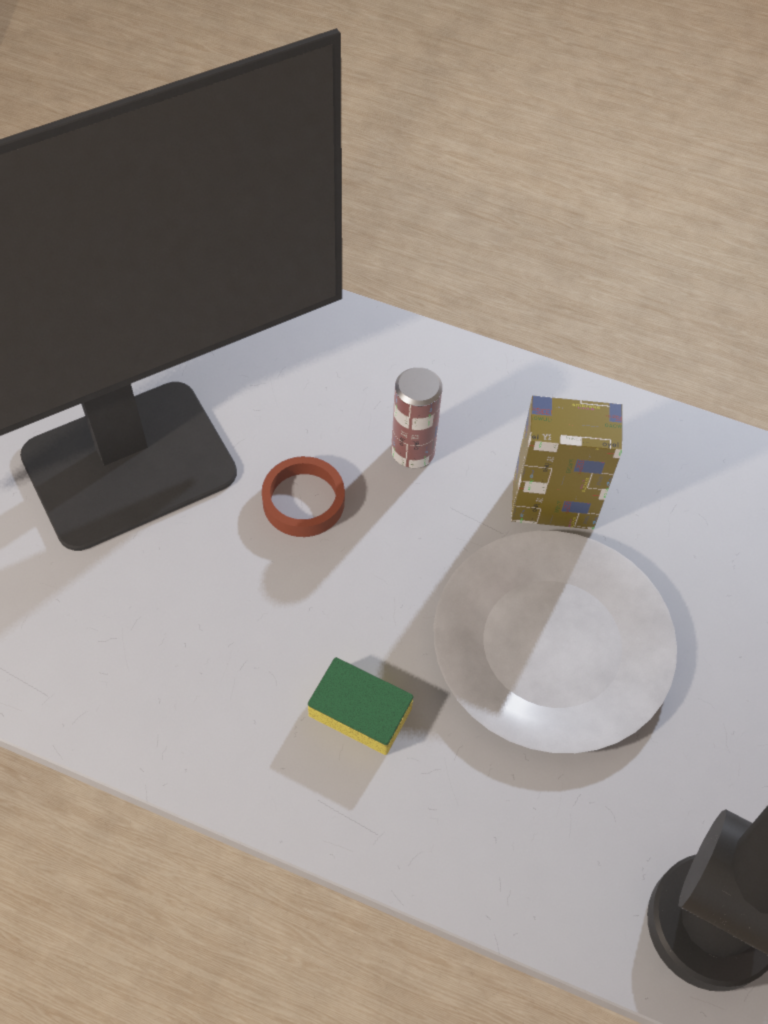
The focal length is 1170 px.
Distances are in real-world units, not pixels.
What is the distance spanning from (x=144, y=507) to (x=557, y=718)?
522mm

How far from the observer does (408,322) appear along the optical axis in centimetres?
150.7

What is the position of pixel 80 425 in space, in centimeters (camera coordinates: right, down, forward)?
(-36.4, -10.4, 139.8)

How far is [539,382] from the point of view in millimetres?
1462

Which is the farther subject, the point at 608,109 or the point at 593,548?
the point at 608,109

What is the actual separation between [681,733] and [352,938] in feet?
3.111

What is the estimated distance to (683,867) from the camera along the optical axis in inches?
44.21

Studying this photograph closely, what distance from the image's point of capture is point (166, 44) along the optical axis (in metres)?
3.118

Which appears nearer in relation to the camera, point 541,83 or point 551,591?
point 551,591

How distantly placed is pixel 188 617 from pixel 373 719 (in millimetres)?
244

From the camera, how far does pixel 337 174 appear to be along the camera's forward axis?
116.8 centimetres

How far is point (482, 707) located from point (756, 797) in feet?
0.963

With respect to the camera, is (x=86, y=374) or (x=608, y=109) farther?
(x=608, y=109)

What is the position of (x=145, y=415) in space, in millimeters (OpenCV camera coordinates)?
(-288, -116, 1408)

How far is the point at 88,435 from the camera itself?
4.564ft

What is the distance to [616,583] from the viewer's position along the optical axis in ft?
4.282

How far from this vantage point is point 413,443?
134.2cm

